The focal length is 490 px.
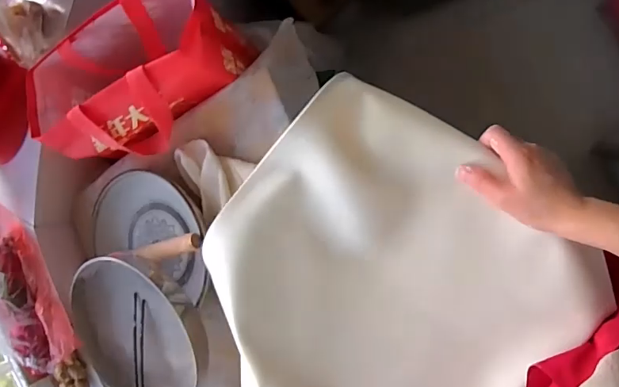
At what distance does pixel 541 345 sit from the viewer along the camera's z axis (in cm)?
43.8

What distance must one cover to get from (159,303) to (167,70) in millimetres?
337

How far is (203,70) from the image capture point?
2.004 feet

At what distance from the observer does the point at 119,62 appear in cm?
73.6

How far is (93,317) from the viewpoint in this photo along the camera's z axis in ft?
2.427

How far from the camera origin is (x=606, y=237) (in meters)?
0.361

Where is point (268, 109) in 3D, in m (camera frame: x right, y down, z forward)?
(-0.060, -0.116, 0.686)

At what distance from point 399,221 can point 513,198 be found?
0.110 metres

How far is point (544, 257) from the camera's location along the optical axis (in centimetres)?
43.6

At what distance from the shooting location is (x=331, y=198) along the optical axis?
45.5cm

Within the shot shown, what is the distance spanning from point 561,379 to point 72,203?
81.9 centimetres

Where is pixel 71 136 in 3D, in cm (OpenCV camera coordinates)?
(-35.5, -6.9, 64.7)

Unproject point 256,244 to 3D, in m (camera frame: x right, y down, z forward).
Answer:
(-0.052, 0.049, 0.467)

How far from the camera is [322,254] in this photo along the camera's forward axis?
465 millimetres

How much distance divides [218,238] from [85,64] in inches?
16.66

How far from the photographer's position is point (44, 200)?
856 millimetres
